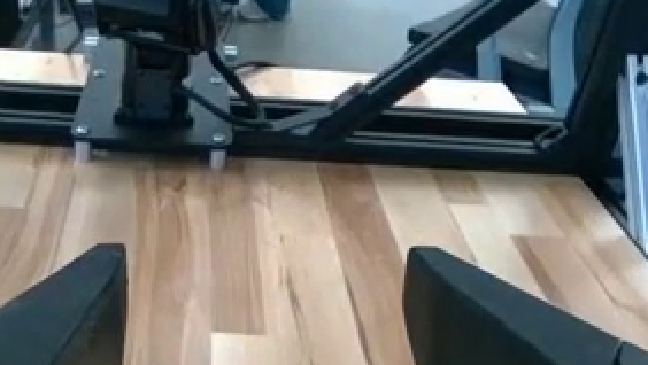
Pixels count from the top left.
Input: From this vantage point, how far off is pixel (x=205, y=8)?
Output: 54.9 cm.
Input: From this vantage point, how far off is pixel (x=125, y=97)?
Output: 58.4 cm.
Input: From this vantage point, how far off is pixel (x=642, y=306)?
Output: 53.0 cm.
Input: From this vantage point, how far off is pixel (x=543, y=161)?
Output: 65.8 cm.
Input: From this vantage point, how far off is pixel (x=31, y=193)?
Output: 52.0 cm.
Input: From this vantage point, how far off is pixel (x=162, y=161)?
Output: 58.6 cm.
